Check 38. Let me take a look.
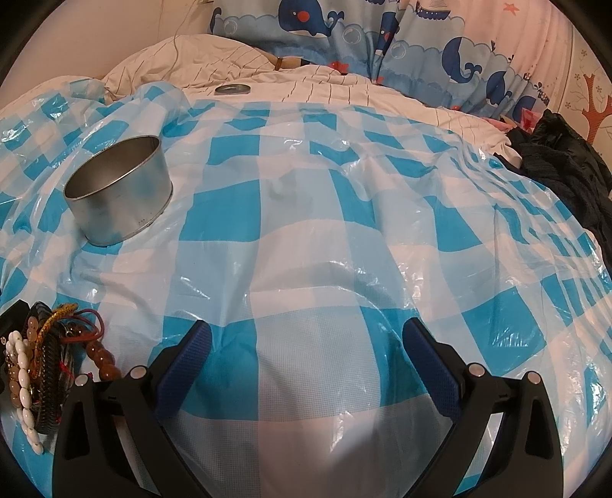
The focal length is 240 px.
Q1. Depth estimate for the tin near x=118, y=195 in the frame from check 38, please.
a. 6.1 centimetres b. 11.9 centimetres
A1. b. 11.9 centimetres

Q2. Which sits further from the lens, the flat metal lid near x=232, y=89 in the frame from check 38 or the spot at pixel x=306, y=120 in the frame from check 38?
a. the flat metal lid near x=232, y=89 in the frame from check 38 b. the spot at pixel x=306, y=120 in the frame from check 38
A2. a. the flat metal lid near x=232, y=89 in the frame from check 38

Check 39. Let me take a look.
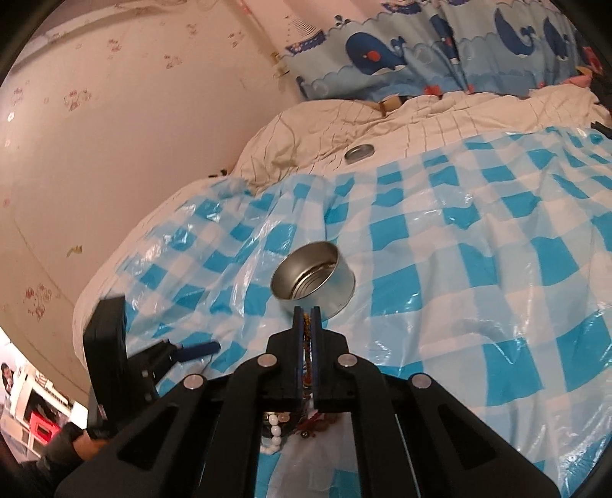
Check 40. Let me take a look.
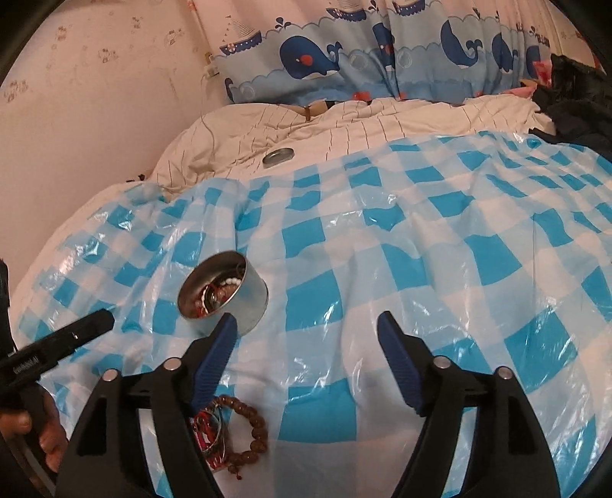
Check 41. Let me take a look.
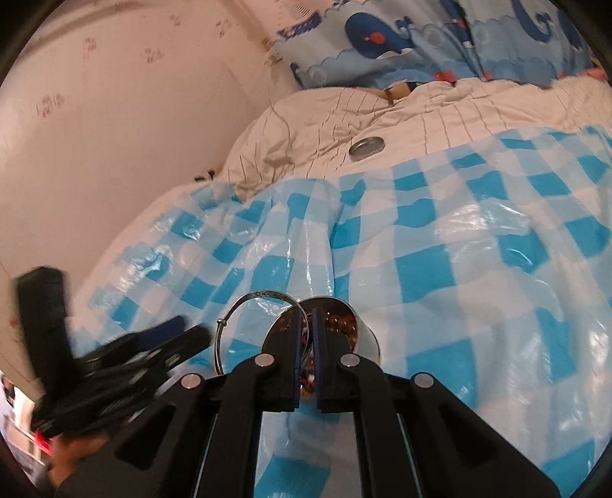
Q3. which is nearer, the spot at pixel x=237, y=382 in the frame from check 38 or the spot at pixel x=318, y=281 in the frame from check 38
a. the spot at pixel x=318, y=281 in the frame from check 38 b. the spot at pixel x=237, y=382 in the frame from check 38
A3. b. the spot at pixel x=237, y=382 in the frame from check 38

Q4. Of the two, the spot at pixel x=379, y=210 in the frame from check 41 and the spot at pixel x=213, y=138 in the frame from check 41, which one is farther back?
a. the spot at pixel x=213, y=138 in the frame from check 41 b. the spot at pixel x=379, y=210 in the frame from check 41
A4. a. the spot at pixel x=213, y=138 in the frame from check 41

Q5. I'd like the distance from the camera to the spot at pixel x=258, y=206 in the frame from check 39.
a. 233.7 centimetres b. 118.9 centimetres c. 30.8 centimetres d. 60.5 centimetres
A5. d. 60.5 centimetres

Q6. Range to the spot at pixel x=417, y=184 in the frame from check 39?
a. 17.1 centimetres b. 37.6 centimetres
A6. b. 37.6 centimetres

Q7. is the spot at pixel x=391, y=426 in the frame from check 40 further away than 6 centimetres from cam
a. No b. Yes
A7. b. Yes

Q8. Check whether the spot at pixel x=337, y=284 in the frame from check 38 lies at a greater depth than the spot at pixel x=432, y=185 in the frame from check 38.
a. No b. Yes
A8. a. No

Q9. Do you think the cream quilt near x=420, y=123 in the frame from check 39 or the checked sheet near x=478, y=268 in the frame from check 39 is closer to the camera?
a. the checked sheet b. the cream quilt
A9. a. the checked sheet

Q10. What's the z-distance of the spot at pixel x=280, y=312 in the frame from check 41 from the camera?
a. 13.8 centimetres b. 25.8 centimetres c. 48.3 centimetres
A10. b. 25.8 centimetres

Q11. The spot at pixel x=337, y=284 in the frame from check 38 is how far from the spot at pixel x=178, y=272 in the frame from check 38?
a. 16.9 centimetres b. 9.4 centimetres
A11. b. 9.4 centimetres

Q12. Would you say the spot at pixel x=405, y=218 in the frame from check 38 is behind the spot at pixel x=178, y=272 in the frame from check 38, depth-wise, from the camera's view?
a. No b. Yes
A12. b. Yes

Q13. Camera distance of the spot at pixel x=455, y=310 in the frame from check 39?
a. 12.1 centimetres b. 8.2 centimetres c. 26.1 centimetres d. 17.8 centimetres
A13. d. 17.8 centimetres

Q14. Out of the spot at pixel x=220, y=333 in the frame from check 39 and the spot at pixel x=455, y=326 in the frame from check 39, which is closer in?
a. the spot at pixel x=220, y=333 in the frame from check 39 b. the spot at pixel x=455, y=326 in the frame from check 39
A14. b. the spot at pixel x=455, y=326 in the frame from check 39

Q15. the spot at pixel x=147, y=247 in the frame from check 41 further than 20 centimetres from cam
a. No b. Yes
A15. b. Yes

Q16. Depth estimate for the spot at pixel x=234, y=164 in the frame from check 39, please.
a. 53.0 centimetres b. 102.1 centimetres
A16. b. 102.1 centimetres

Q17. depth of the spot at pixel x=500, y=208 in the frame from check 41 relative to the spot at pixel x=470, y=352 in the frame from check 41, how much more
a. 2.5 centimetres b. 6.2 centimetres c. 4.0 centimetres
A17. b. 6.2 centimetres

